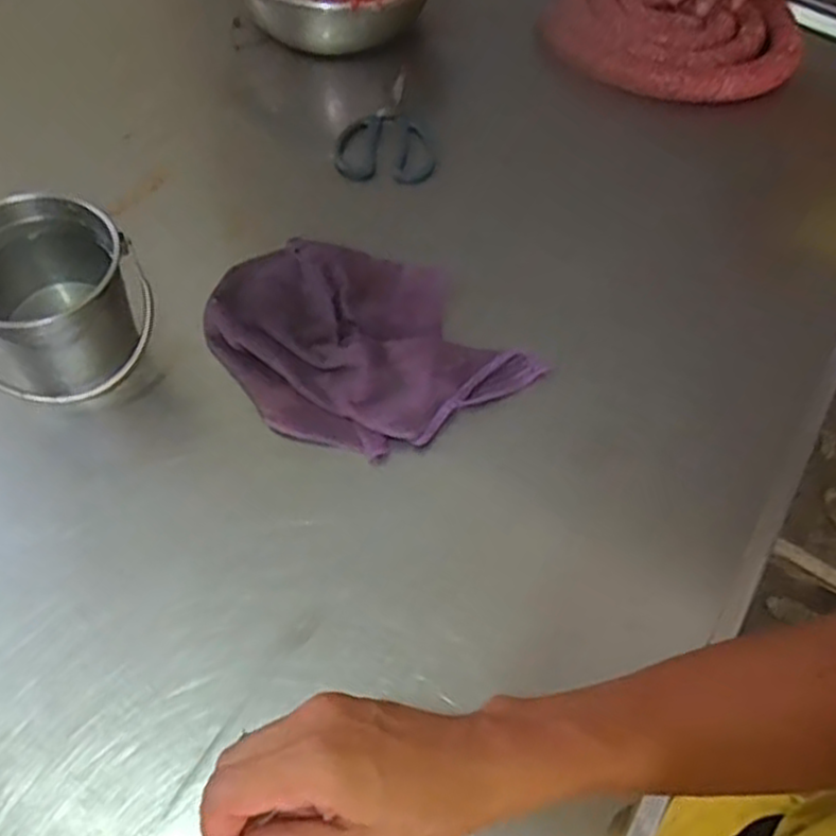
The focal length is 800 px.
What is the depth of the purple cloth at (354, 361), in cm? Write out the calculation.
Opposite edges: (217, 283), (546, 372)
Physical span parallel to the image plane ≈ 31.6 cm
Apparent span = √((546 − 217)² + (372 − 283)²) = 341 px
Distance = focal length × physical span / apparent span = 800 × 31.6 / 341 = 74.1 cm
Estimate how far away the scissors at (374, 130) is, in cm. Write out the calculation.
Opposite edges: (402, 68), (402, 184)
Physical span parallel to the image plane ≈ 13.1 cm
Apparent span = 184 − 68 = 116 px
Distance = focal length × physical span / apparent span = 800 × 13.1 / 116 = 90.3 cm
